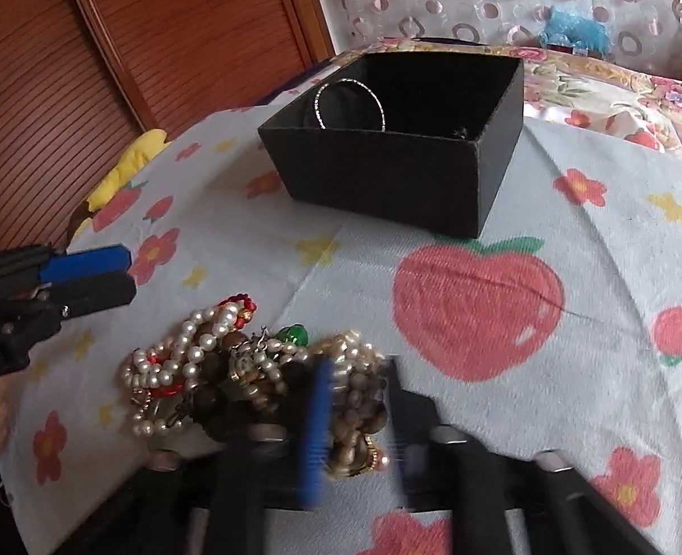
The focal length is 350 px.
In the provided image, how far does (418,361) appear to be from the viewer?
13.4cm

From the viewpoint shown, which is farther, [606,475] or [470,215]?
[470,215]

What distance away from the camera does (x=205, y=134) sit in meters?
0.372

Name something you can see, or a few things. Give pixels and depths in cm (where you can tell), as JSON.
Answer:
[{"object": "open black box", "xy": [405, 148], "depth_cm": 14.2}, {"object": "bangle", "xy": [348, 104]}]

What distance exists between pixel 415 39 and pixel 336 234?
1384 mm

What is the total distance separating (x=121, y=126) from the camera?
718 millimetres

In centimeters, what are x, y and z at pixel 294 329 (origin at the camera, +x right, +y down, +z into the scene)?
(-2.0, 2.2, 14.7)

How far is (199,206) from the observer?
10.33 inches

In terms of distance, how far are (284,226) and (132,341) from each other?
0.122m

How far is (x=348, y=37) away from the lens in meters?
1.878

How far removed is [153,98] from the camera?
0.737m

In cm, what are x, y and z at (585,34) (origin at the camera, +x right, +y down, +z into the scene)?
(119.4, -121.9, 107.7)

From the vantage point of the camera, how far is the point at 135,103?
0.696 m

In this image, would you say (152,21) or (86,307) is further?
(152,21)

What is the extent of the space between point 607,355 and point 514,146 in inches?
5.80

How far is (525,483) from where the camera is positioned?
61 millimetres

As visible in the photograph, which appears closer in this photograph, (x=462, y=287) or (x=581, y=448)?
(x=581, y=448)

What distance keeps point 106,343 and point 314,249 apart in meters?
0.158
